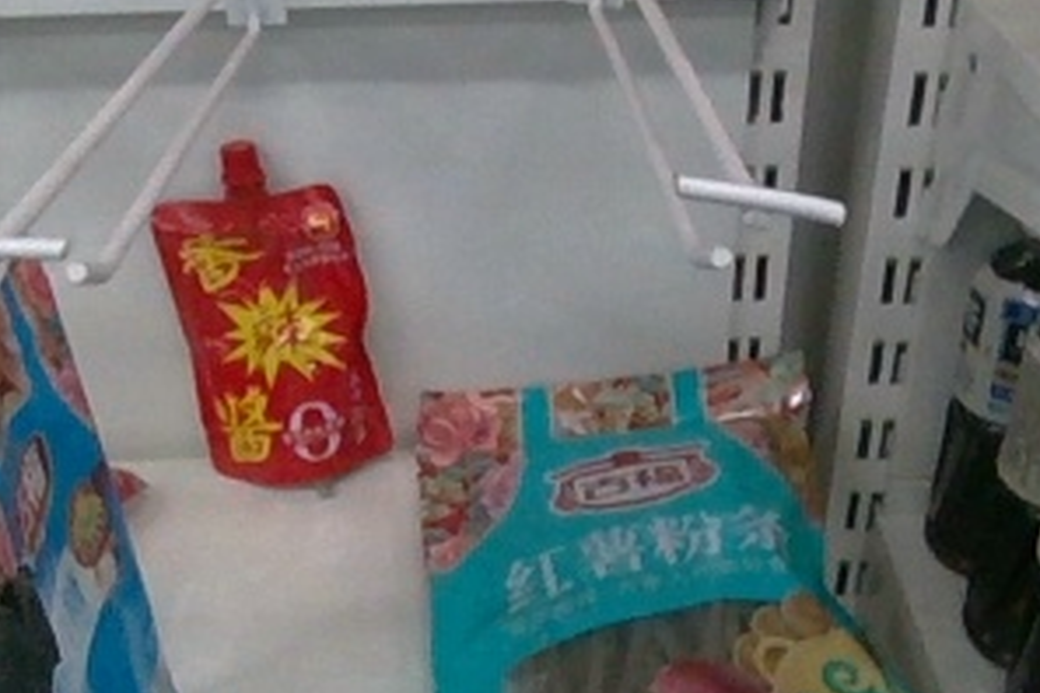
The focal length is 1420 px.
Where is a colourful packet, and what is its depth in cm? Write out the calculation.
Location: (264, 271)
Edges: (231, 145), (316, 481)
Size in pixels = √((316 - 231)² + (481 - 145)²) = 347 px
Real size ≈ 17.5 cm
Depth = focal length × real size / size in pixels = 1420 × 17.5 / 347 = 71.6 cm
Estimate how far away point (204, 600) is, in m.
0.650
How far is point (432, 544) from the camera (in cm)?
65.9
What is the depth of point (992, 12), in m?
0.612
